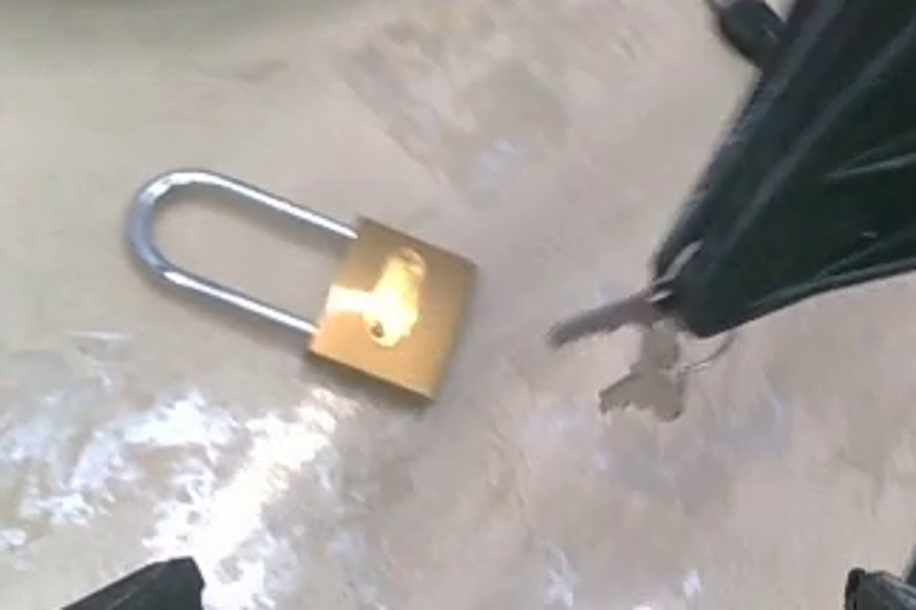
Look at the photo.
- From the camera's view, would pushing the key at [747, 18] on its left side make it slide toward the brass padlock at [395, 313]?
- No.
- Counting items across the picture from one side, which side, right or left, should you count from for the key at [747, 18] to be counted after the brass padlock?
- Left.
